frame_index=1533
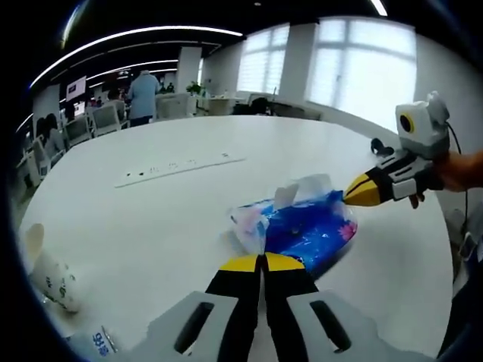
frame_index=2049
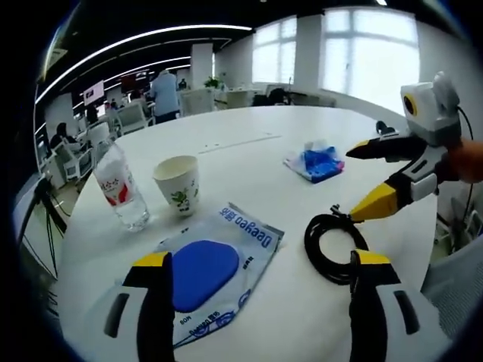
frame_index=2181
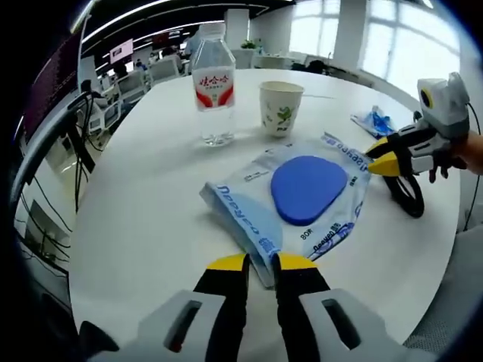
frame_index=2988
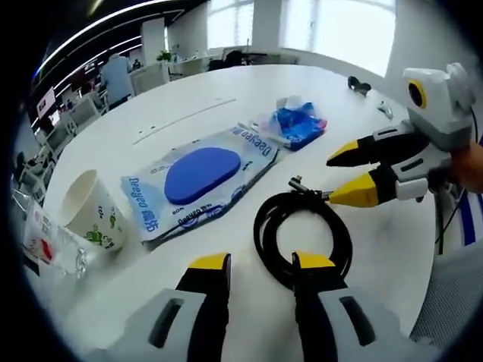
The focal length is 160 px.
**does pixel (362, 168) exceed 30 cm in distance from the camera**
no

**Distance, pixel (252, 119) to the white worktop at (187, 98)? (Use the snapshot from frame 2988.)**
about 28.0 cm

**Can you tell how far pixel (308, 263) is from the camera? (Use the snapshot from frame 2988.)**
about 8.7 cm

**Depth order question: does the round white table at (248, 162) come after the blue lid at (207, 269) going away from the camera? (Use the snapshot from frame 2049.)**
yes

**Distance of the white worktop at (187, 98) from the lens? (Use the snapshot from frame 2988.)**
about 45.6 cm

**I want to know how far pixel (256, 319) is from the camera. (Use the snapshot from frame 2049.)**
about 12.3 cm

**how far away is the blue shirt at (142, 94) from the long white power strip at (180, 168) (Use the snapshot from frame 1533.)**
about 229.8 cm

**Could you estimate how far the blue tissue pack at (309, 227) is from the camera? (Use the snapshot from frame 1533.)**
about 14.5 cm

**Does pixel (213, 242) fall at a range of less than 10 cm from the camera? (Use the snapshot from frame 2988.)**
no

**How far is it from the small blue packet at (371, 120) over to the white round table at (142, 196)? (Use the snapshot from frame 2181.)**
about 46.9 cm

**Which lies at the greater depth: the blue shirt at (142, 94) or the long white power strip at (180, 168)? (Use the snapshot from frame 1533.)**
the blue shirt

